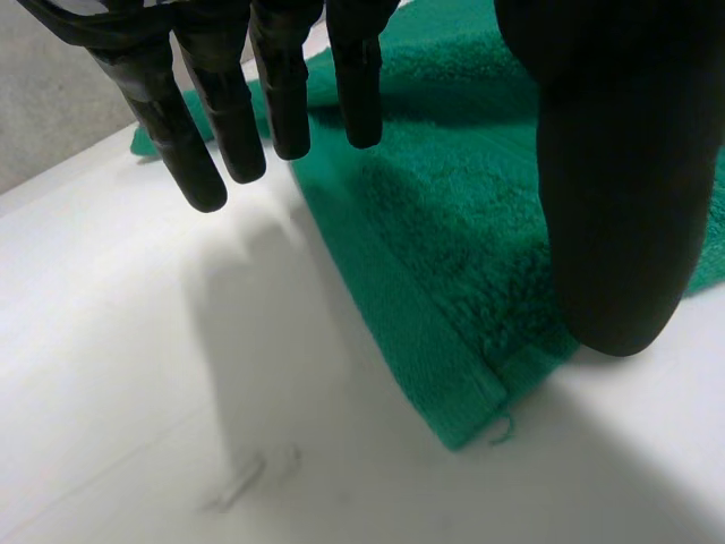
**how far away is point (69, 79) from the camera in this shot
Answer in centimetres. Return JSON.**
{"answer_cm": 50.9}

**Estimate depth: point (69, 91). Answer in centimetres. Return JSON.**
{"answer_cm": 51.4}

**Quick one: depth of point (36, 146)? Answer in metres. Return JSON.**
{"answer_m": 0.524}

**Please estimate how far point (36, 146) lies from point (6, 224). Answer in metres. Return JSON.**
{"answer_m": 0.223}

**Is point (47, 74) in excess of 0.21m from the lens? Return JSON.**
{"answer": true}

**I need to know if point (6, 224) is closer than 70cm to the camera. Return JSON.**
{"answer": true}

